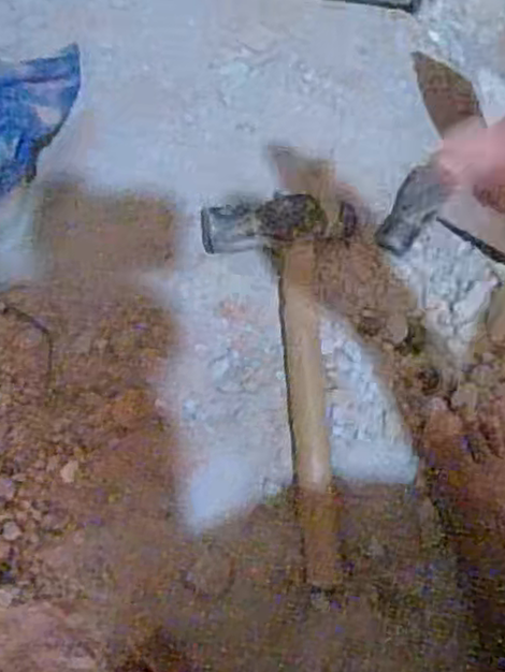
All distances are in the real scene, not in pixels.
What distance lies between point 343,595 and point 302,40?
45.6 cm

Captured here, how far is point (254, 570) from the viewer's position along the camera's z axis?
572mm

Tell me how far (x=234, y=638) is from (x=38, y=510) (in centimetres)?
18.7

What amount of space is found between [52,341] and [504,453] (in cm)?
37.3

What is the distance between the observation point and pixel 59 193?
1.996 ft

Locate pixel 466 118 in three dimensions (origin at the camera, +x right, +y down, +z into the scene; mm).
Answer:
(176, -176, 637)

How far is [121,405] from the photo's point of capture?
1.912ft

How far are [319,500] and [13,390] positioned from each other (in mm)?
260

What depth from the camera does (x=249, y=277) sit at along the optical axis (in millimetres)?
609

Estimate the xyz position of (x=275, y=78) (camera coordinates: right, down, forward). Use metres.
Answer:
(0.018, -0.210, 0.636)

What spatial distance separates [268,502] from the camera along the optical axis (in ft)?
1.914

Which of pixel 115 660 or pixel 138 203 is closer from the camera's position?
pixel 115 660

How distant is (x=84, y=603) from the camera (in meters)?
0.560

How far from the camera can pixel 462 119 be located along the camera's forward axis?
63.7 centimetres

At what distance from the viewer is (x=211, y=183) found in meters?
0.621

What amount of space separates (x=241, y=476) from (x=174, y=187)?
0.244 m

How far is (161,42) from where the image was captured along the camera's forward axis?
25.01 inches

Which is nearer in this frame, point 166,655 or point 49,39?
point 166,655

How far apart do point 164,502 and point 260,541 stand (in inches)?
3.30

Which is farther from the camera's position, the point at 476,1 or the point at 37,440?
the point at 476,1

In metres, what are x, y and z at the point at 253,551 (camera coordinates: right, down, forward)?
(0.000, 0.176, 0.576)
